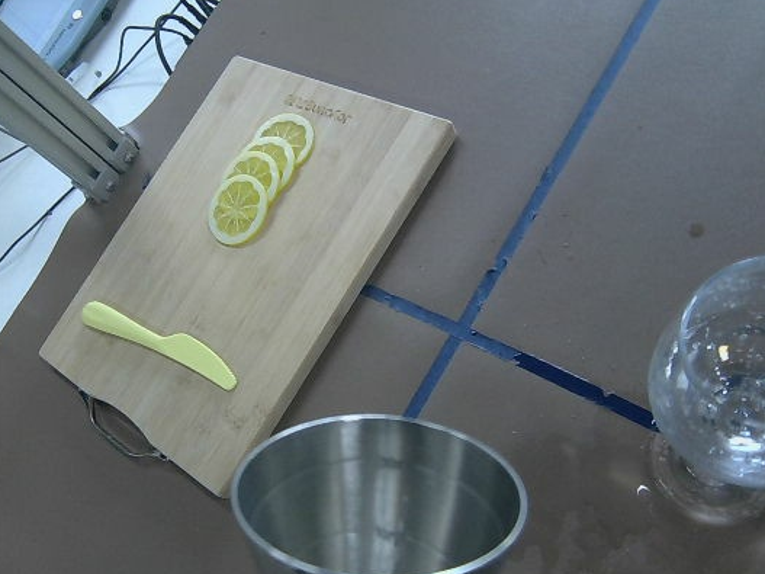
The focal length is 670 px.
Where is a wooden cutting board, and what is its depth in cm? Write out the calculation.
Position in the image: (267, 300)
Edges: (135, 423), (351, 92)
Span in pixels = sqrt((351 - 135)**2 + (423 - 92)**2) = 395 px
Actual span ~ 32.4 cm
Distance = focal length * actual span / span in pixels = 670 * 32.4 / 395 = 55.0 cm
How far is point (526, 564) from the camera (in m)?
0.407
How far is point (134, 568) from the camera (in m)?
0.511
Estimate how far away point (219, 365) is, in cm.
51.9
